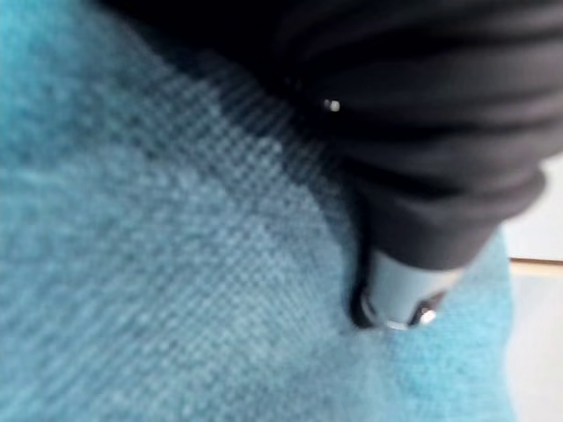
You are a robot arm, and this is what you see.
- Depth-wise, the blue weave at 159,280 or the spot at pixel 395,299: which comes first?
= blue weave at 159,280
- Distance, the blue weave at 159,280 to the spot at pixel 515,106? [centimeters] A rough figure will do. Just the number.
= 7
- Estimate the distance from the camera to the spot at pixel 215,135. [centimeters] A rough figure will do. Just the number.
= 6
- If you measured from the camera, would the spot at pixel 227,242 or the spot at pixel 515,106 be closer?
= spot at pixel 515,106
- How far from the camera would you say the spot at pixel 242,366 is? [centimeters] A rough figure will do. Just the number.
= 8
